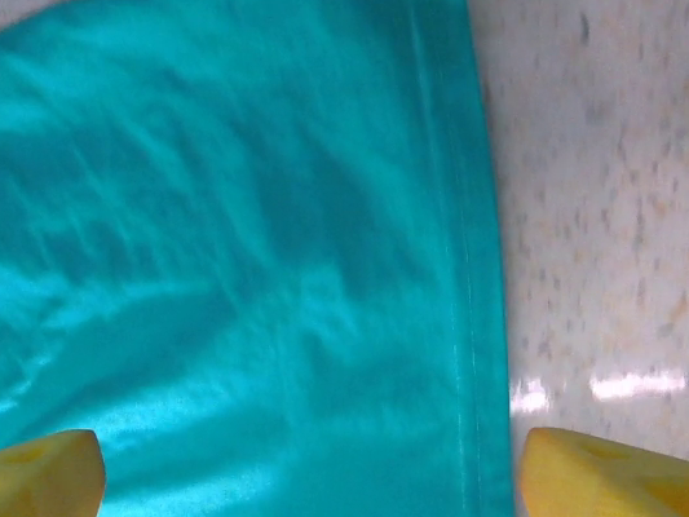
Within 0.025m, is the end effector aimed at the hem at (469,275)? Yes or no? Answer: No.
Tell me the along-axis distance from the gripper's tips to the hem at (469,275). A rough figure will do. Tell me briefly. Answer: The remaining forward travel before the fingers are even with the hem at (469,275) is 9cm.
